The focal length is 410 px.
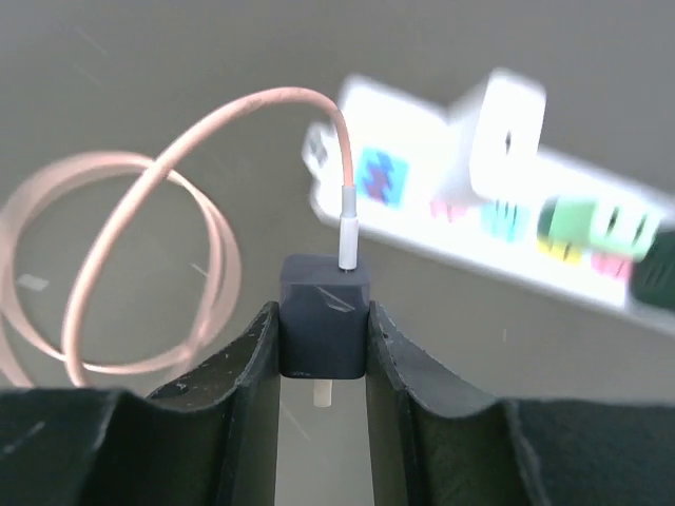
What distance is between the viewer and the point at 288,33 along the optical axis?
0.276 metres

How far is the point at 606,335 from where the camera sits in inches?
12.24

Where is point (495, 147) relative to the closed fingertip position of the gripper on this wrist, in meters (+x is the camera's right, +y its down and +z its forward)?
(0.084, -0.076, 0.059)

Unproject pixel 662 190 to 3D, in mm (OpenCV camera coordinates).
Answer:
(266, -54, 333)

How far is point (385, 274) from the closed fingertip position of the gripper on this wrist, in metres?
0.134

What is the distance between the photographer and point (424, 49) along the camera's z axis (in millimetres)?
297

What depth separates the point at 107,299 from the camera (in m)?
0.240

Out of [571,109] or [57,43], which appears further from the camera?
[571,109]

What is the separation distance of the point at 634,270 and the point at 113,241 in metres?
0.337

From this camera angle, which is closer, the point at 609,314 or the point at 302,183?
the point at 302,183

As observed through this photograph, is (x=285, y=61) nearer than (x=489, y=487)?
No

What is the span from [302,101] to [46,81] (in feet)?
0.499

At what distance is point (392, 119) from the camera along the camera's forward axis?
0.842 feet

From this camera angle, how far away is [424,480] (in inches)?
1.18

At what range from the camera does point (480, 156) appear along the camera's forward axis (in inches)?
8.12

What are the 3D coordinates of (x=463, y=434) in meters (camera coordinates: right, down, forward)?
(0.010, 0.014, 0.032)

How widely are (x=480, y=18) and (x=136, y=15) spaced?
24.1 centimetres

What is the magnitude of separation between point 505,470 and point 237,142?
0.261 metres

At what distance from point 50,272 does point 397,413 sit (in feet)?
0.864

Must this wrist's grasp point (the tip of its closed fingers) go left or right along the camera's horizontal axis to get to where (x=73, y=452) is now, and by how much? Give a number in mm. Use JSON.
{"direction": "left", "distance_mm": 16}

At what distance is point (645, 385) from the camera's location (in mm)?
315

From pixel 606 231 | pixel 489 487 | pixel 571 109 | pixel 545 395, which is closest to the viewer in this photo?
pixel 489 487

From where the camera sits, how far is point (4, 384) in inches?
8.89

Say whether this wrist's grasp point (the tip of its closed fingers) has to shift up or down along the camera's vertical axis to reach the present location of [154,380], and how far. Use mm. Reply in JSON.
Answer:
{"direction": "down", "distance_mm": 53}

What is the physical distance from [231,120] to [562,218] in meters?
0.215

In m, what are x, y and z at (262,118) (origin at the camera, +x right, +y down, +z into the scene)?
(-0.049, -0.090, 0.268)

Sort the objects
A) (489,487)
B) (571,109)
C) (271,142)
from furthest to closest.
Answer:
(571,109)
(271,142)
(489,487)
